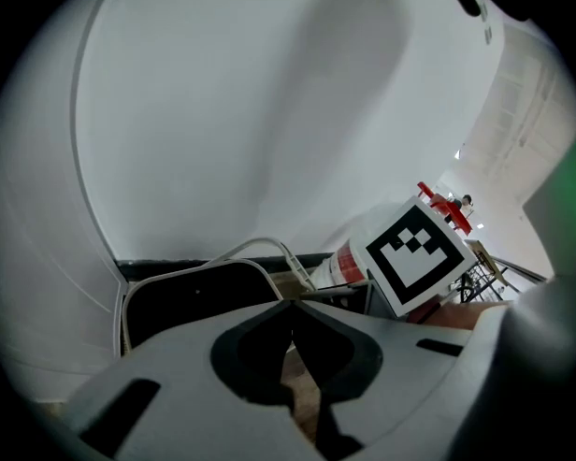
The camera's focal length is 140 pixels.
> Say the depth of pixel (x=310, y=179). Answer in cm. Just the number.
27.8
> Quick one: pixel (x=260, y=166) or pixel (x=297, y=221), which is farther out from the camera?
pixel (x=297, y=221)
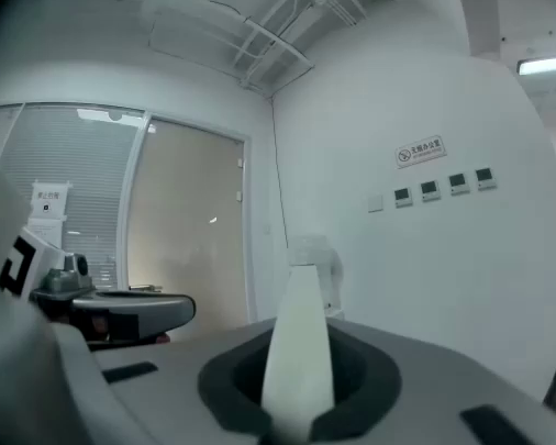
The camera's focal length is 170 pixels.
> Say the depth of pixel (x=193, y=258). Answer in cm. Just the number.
121.0
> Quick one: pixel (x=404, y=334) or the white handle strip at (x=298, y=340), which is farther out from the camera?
pixel (x=404, y=334)
